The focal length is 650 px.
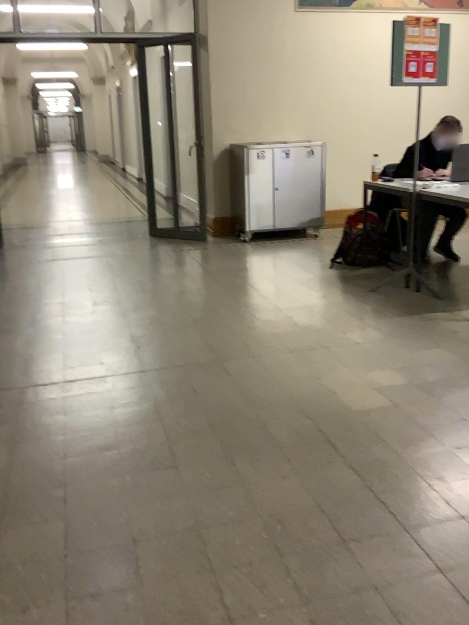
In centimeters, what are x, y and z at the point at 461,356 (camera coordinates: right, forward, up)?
(118, 340, -23)

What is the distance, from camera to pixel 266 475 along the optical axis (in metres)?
2.33

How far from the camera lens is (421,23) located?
421cm

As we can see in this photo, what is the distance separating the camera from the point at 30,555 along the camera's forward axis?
195cm

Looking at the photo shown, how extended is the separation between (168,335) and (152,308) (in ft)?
1.89

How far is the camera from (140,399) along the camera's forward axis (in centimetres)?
300

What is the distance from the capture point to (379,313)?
4.12 m

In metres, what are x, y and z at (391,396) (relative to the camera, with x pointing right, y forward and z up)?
(0.71, 2.95, -0.38)

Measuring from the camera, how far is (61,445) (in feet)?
8.52

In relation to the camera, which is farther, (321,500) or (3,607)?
(321,500)

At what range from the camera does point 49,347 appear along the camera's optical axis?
3.71m

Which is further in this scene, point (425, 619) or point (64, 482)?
point (64, 482)

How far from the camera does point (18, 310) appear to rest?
4404 mm

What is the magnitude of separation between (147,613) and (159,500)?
0.52m

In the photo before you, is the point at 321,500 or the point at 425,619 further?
the point at 321,500

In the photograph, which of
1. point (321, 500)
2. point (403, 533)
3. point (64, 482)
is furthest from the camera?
point (64, 482)

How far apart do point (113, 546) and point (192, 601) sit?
346 millimetres

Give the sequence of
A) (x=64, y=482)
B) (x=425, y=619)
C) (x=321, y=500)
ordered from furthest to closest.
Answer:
1. (x=64, y=482)
2. (x=321, y=500)
3. (x=425, y=619)

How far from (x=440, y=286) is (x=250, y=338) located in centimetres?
168

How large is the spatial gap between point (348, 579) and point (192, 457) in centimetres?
84

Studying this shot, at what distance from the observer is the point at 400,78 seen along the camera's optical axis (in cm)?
419

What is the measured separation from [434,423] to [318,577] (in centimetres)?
107

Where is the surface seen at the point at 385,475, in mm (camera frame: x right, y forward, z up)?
(527, 2298, -570)
